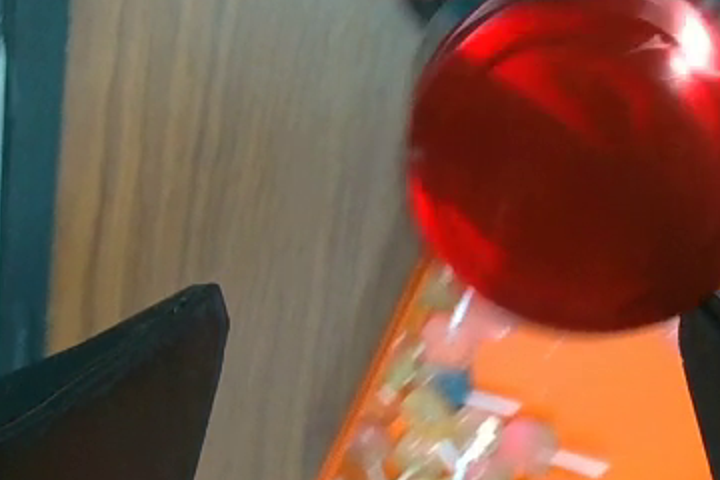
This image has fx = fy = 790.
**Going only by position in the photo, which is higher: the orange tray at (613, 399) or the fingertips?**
The fingertips are higher in the photo.

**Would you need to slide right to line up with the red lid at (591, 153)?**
yes

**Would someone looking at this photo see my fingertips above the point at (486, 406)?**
Yes.

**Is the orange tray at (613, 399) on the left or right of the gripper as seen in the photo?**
Right, no doubt.

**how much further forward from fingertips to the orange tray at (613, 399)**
Around 2.1 inches to go.

